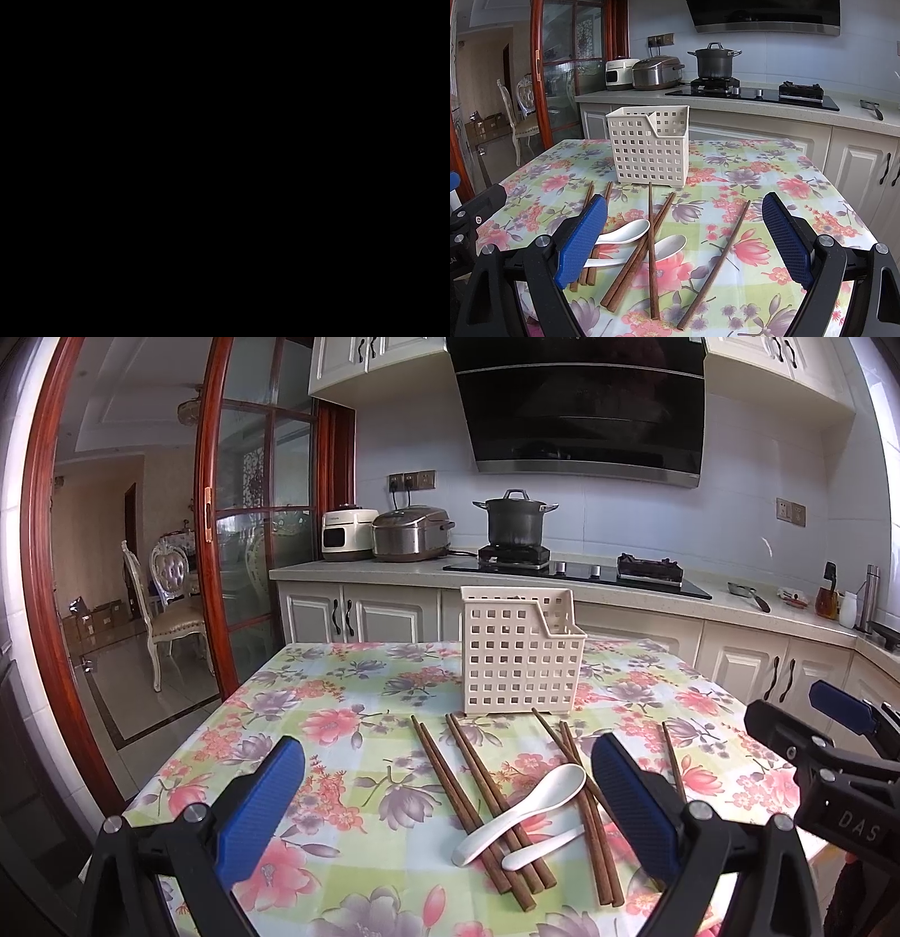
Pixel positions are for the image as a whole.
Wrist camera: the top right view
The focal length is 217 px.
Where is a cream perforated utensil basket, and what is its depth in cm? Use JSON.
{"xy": [651, 145], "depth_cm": 39.4}
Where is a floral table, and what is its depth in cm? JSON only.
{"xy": [772, 175], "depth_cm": 45.3}
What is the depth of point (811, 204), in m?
0.337
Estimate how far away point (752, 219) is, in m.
0.320
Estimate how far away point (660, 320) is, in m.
0.165
